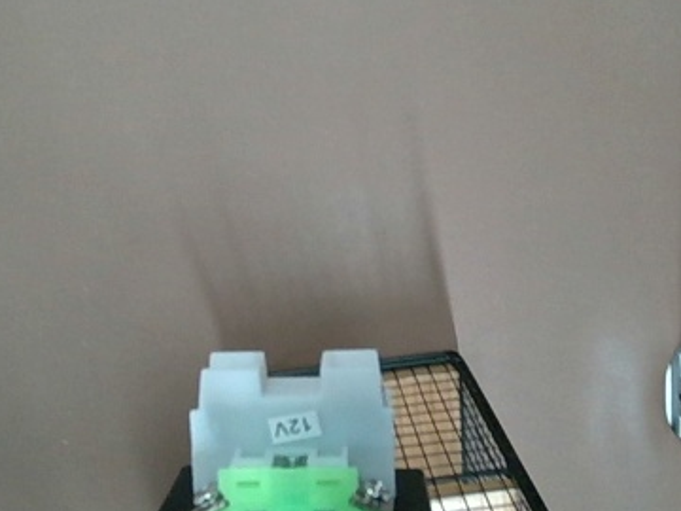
1. i need the depth for point 511,171
In millimeters, please. Roughly is fine. Reply in plain English.
527 millimetres from the camera.
2. Depth comparison between point 341,432 and point 59,318: which is farther? Reply in plain English.
It's point 59,318.
3. How far is point 577,373 from where the picture was taken? In millimeters, please. Roughly is fine. Reply in plain English.
Close to 585 millimetres.
4. Find the distance between point 188,458 and the camera. In millimeters, please. Roughly is fine. Reply in plain English.
575 millimetres, roughly.
